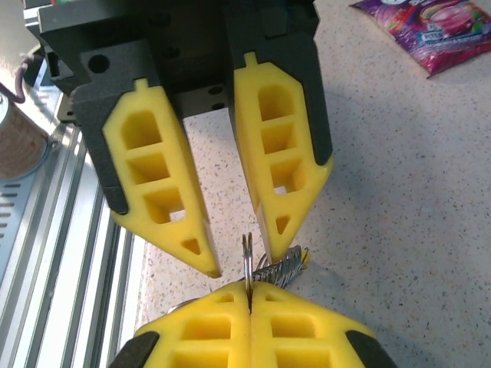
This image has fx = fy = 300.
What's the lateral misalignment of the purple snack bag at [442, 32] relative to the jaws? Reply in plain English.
About 0.245m to the right, I think.

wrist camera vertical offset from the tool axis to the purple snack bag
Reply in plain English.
0.081m up relative to the gripper axis.

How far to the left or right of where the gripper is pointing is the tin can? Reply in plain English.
0.223m to the left to line up with the tin can.

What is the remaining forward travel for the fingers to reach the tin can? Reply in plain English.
0.215m ahead.

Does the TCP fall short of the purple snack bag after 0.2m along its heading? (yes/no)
Yes

